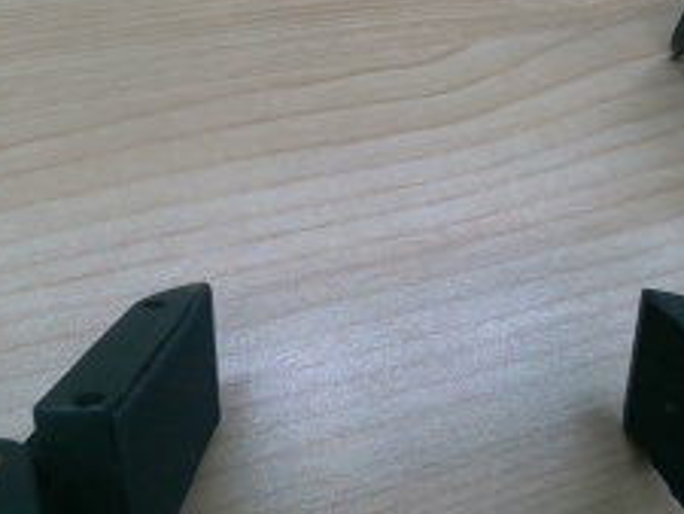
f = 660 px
Out of the point at (193, 326) and the point at (402, 101), which is closer in?
(A) the point at (193, 326)
(B) the point at (402, 101)
A
What's the as-the-crow-flies distance from the point at (418, 229) to the point at (193, 326)?
(A) 12.0 cm
(B) 5.6 cm
(C) 25.9 cm
B
Is it the point at (378, 357) or the point at (132, 138) that's farther from the camera?
(A) the point at (378, 357)
(B) the point at (132, 138)
B
How far away from the viewer does the point at (418, 229) sit?
(A) 47.1 cm
(B) 12.7 cm
(C) 24.5 cm
B
please estimate depth for the point at (627, 156)
(A) 6.3 cm
(B) 9.3 cm
(C) 13.6 cm
(D) 4.3 cm
C
Please report the distance between the lens and the point at (667, 205).
(A) 19.1 cm
(B) 13.0 cm
B
